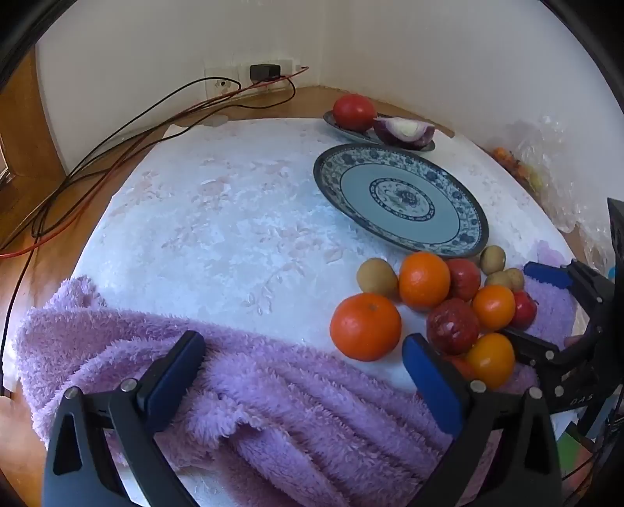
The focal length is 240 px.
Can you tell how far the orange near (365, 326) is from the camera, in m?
Roughly 0.101 m.
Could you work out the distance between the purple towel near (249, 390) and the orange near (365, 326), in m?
That's roughly 0.057 m.
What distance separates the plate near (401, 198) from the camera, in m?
It's about 0.205 m away.
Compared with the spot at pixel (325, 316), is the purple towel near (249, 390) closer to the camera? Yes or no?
Yes.
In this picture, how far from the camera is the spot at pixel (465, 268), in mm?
I'd estimate 125 mm.
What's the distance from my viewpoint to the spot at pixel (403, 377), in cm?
About 11.1 cm.
